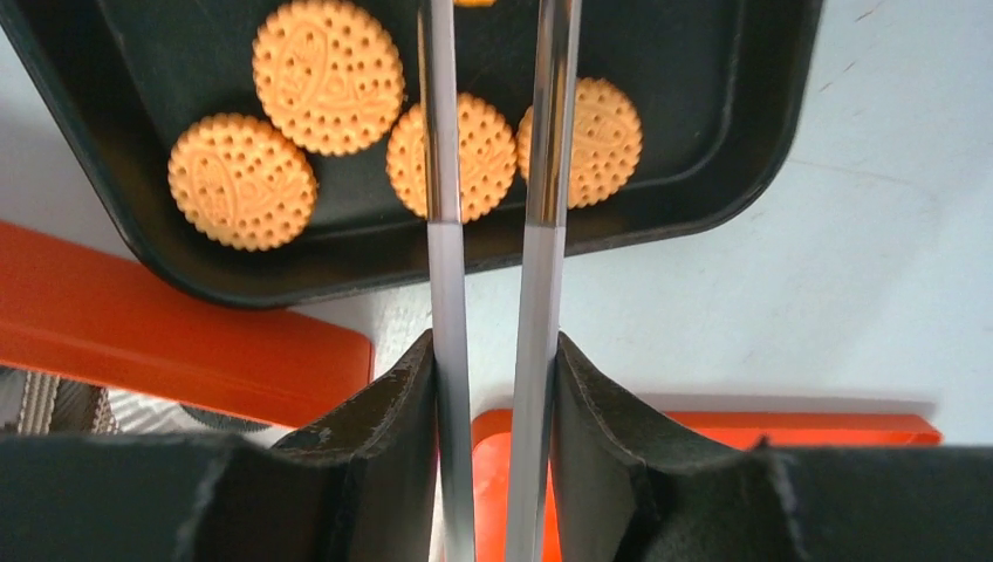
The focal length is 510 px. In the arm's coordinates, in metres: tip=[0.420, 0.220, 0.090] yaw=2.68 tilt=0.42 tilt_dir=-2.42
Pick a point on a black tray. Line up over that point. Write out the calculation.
Black tray: pixel (139, 63)
Where the gripper would land: (495, 338)
Error right in the picture ≈ -0.104 m
Error up in the picture ≈ 0.070 m
Picture right, in the arm's axes = (cos(yaw), sin(yaw)) = (cos(2.68), sin(2.68)) = (-0.895, 0.445)
Picture up, in the arm's axes = (-sin(yaw), cos(yaw)) = (-0.445, -0.895)
Move = error right × picture right + error up × picture up = -0.104 × (-0.895, 0.445) + 0.070 × (-0.445, -0.895) = (0.062, -0.109) m
New position = tip + move = (0.420, 0.220) + (0.062, -0.109) = (0.482, 0.111) m
Distance to move = √(0.062² + (-0.109)²) = 0.125 m
Lined up before moving (within 0.02 m)? 0.125 ≥ 0.02, so no
